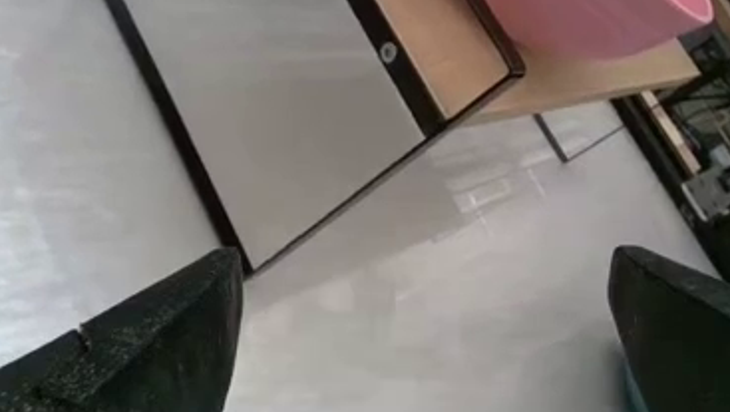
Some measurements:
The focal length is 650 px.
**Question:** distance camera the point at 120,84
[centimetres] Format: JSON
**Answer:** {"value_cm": 33}

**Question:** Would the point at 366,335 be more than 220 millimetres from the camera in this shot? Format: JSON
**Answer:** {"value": true}

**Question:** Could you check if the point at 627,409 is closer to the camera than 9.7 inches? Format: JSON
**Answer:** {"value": false}

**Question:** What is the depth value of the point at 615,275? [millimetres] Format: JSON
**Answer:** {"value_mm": 107}

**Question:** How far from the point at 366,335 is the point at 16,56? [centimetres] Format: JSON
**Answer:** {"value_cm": 23}

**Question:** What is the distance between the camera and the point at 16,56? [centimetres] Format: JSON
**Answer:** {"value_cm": 30}

